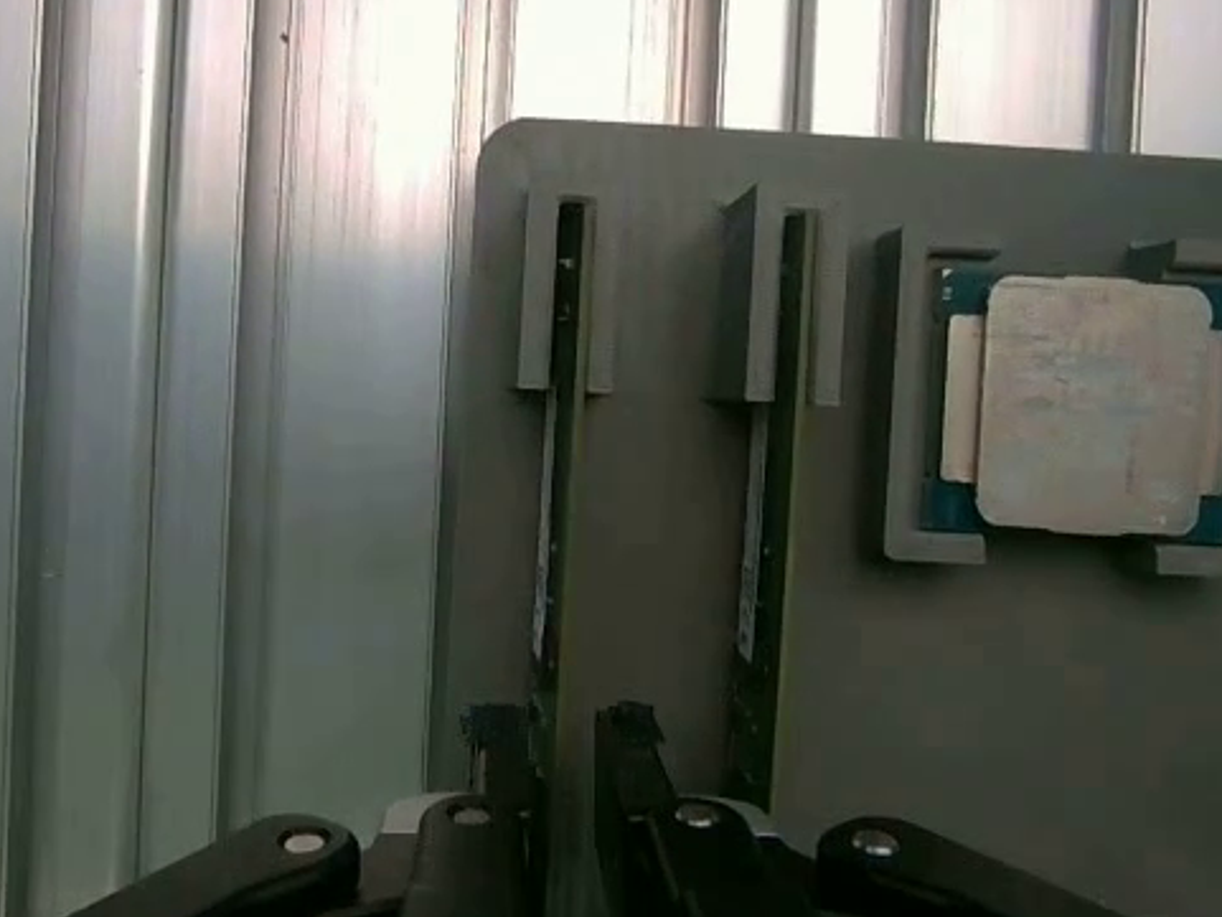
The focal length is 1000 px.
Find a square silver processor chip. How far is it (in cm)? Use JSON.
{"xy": [1096, 379], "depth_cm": 16.7}
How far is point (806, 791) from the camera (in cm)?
18.1
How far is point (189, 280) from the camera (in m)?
0.188
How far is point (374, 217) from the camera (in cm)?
18.8
